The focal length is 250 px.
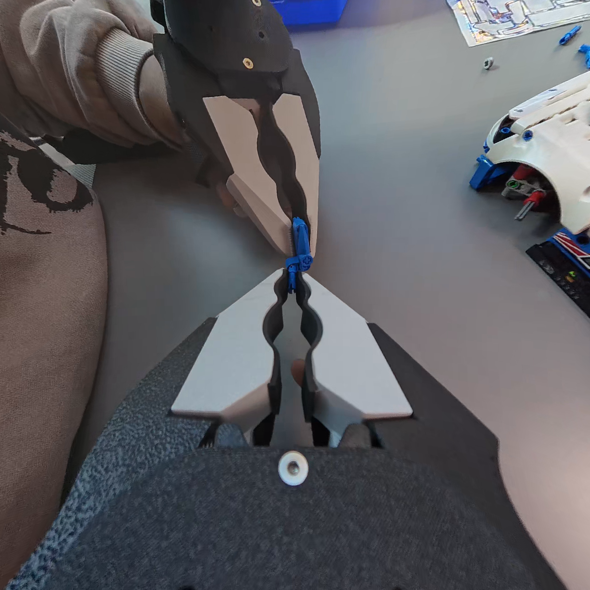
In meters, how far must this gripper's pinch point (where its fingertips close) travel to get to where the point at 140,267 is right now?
0.149

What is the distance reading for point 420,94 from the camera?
9.22 inches

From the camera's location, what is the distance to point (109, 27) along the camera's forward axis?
0.195 metres

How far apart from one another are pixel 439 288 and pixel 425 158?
4.62 inches

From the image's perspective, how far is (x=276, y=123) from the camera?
14.8 centimetres

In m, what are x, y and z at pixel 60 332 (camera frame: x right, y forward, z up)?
(-0.168, 0.178, -0.027)

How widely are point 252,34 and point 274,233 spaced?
113mm

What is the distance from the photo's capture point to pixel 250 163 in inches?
5.51

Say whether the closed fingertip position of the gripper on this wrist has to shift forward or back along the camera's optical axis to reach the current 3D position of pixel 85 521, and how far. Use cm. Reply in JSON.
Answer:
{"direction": "back", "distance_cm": 10.7}

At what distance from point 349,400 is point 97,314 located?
0.220 metres

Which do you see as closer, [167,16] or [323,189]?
[167,16]

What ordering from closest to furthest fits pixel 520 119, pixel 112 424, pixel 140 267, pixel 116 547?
pixel 116 547
pixel 112 424
pixel 520 119
pixel 140 267

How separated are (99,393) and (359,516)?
20.7 cm

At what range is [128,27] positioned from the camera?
0.204 m

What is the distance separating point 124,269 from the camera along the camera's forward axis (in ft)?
0.716

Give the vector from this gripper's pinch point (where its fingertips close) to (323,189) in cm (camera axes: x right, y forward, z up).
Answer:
(2.4, 6.0, 7.6)

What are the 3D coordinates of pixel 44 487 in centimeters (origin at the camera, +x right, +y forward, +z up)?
(-14.1, 13.9, -10.8)

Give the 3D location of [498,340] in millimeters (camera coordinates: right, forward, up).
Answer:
(121, 148, -27)

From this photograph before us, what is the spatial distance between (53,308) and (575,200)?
0.335m

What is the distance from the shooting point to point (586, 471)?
0.395 feet

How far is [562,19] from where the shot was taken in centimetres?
23.7

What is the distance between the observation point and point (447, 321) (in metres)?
0.157

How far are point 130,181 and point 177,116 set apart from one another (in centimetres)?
17.1

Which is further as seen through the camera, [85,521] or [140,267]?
[140,267]

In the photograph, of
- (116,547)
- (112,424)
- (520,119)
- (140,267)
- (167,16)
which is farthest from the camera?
(140,267)

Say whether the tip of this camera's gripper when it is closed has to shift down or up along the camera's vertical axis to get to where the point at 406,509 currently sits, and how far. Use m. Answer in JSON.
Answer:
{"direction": "down", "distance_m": 0.053}

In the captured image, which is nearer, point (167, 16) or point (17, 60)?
point (167, 16)
